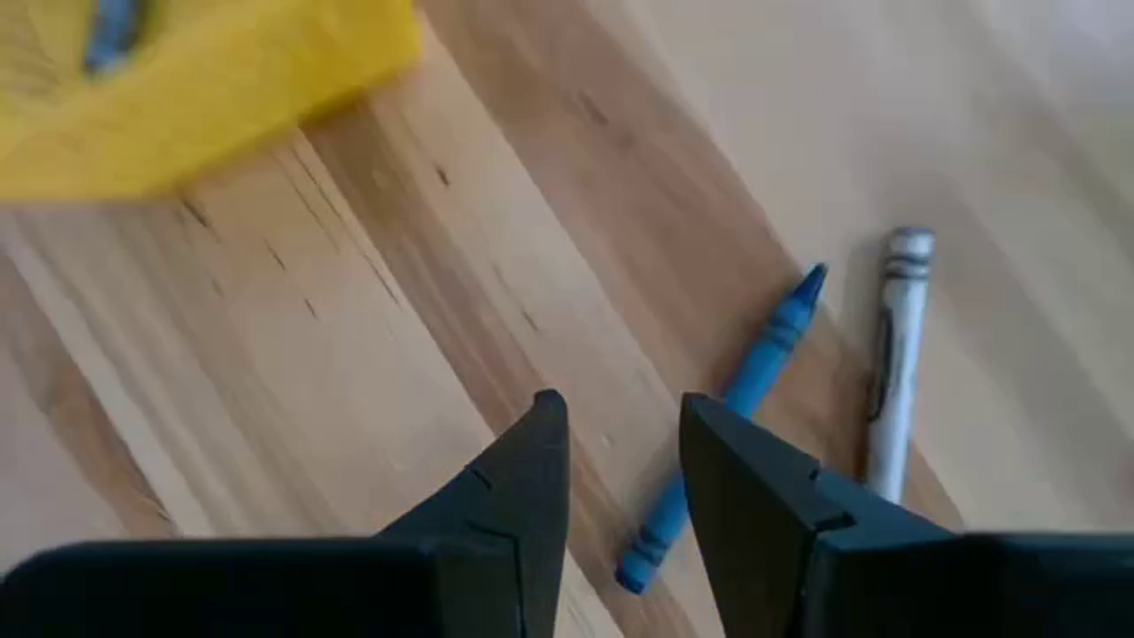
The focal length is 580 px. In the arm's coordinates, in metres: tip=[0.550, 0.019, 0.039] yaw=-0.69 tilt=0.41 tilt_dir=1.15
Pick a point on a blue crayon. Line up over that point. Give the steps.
Blue crayon: pixel (755, 374)
Spot straight below the gripper: (637, 395)
Gap right in the image ≈ 0.029 m
Gap up in the image ≈ 0.006 m
Image right, in the arm's axes = (cos(yaw), sin(yaw)) = (cos(-0.69), sin(-0.69)) = (0.771, -0.637)
Image up, in the arm's axes = (-sin(yaw), cos(yaw)) = (0.637, 0.771)
Move = gap right * image right + gap up * image up = 0.029 * (0.771, -0.637) + 0.006 * (0.637, 0.771) = (0.026, -0.014) m
New position = tip + move = (0.550, 0.019) + (0.026, -0.014) = (0.576, 0.005) m
Length of the move = sqrt(0.026^2 + (-0.014)^2) = 0.030 m
Lined up already (within 0.02 m)? 0.030 >= 0.02, so no
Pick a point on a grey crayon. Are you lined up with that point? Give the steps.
Grey crayon: pixel (893, 362)
Spot straight below the gripper: (637, 395)
Gap right in the image ≈ 0.062 m
Gap up in the image ≈ 0.008 m
Image right, in the arm's axes = (cos(yaw), sin(yaw)) = (cos(-0.69), sin(-0.69)) = (0.771, -0.637)
Image up, in the arm's axes = (-sin(yaw), cos(yaw)) = (0.637, 0.771)
Move = gap right * image right + gap up * image up = 0.062 * (0.771, -0.637) + 0.008 * (0.637, 0.771) = (0.053, -0.033) m
New position = tip + move = (0.550, 0.019) + (0.053, -0.033) = (0.603, -0.014) m
Length of the move = sqrt(0.053^2 + (-0.033)^2) = 0.062 m
Lined up (within 0.02 m)? 0.062 >= 0.02, so no
